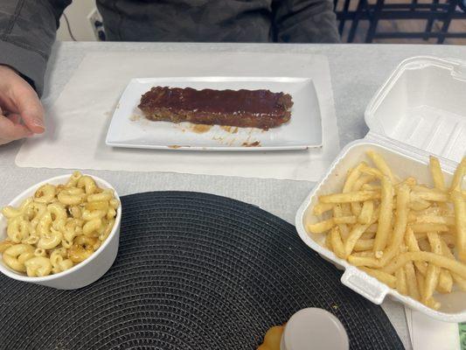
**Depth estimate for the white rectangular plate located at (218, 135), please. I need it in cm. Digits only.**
62.8

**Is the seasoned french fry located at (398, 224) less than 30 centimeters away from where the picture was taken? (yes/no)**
no

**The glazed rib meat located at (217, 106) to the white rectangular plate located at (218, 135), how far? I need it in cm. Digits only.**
3.2

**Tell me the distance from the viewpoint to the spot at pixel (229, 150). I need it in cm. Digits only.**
60.3

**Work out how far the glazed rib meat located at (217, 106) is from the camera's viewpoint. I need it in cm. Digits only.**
63.0

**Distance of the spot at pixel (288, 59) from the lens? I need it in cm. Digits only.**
72.8

